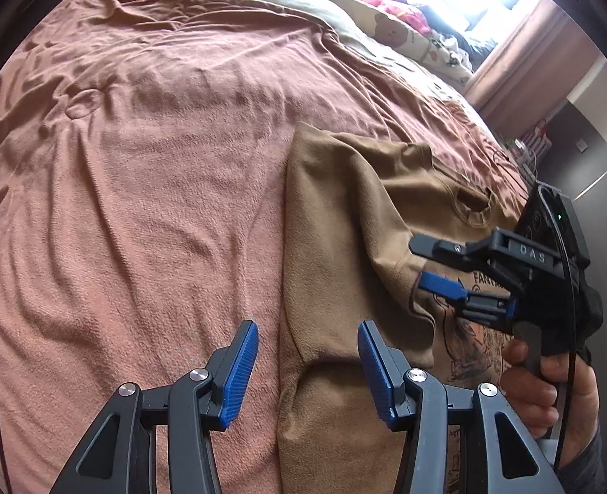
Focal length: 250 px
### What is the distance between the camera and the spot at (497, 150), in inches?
Its depth is about 25.3 inches.

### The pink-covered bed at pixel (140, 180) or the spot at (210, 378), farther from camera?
The more distant is the pink-covered bed at pixel (140, 180).

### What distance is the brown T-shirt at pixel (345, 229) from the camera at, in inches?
Its depth is about 8.0 inches.

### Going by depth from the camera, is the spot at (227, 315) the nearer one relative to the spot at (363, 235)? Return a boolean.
True

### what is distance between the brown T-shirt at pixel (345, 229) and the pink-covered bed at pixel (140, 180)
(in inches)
I get 6.7 inches.

